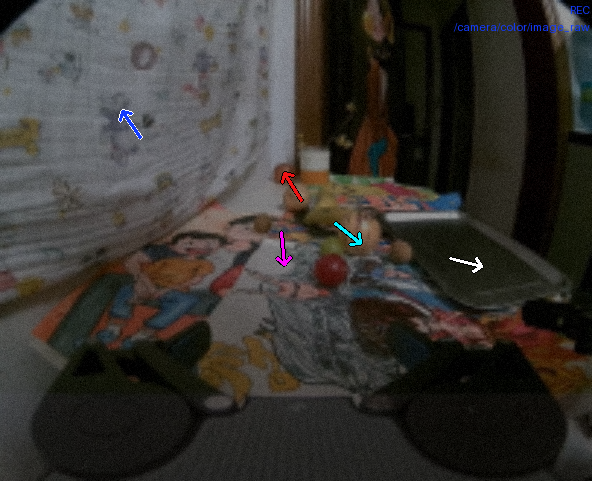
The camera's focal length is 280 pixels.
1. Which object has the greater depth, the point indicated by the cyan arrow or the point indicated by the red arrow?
the point indicated by the red arrow
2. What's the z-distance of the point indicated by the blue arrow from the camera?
8.0 in
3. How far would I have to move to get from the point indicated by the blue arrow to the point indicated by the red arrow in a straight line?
21.9 in
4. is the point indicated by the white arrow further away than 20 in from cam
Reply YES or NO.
NO
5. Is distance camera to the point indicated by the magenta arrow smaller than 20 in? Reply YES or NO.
YES
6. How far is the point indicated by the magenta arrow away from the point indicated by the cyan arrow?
3.6 in
